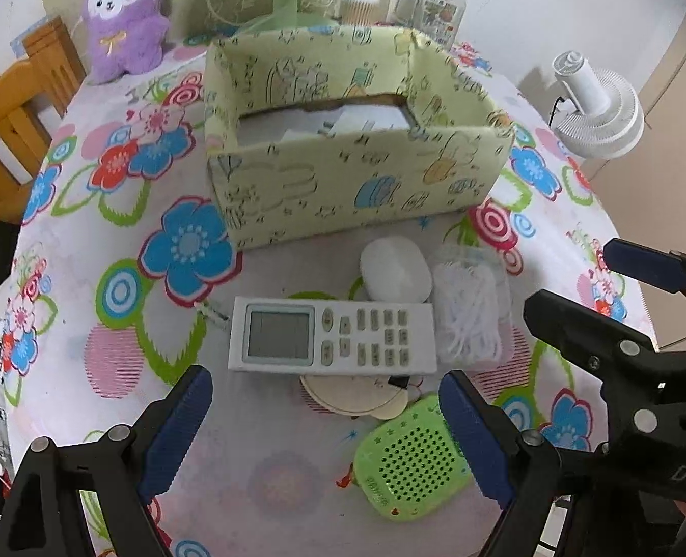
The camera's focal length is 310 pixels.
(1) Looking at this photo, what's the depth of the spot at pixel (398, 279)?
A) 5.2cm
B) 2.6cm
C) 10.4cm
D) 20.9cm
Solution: D
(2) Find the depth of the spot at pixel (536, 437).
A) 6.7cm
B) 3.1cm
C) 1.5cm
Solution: A
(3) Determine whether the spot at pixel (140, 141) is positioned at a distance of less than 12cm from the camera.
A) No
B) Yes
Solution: A
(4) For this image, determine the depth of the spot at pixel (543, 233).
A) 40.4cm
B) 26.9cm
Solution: B
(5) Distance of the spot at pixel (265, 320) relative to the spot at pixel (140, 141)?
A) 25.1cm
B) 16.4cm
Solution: A
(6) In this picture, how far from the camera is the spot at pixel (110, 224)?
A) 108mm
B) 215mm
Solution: B
